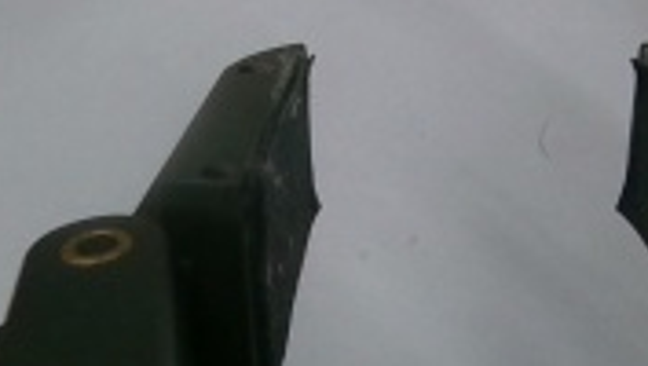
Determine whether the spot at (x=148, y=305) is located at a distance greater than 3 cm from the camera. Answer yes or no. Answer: yes
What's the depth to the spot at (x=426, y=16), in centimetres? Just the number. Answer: 17.8
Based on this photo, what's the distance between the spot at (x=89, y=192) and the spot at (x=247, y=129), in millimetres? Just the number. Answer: 114
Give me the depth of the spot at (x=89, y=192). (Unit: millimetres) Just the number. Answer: 189
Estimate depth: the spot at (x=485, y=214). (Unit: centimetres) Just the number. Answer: 15.7
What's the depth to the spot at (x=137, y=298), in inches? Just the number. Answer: 2.7
